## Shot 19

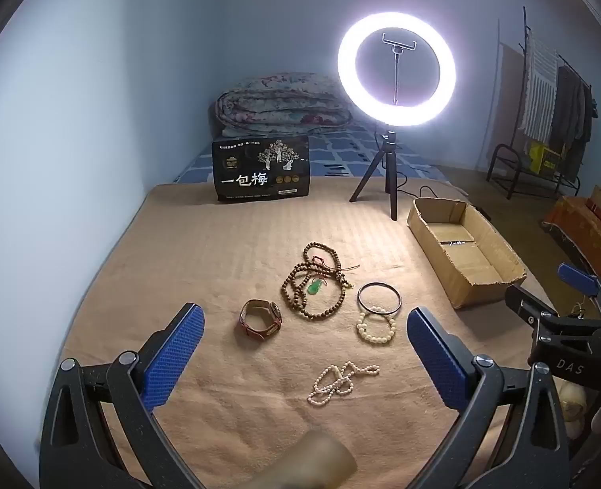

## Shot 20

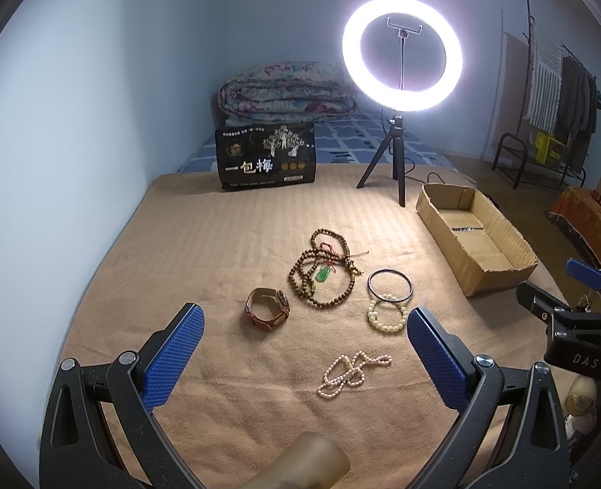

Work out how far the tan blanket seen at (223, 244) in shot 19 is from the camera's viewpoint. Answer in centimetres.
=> Close to 46.5 cm.
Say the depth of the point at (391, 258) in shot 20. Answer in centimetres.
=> It's about 39.5 cm away.
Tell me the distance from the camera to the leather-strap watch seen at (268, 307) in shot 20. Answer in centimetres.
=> It's about 32.9 cm away.
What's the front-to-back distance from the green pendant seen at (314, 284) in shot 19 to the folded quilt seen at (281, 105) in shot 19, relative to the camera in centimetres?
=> Around 69.5 cm, I think.
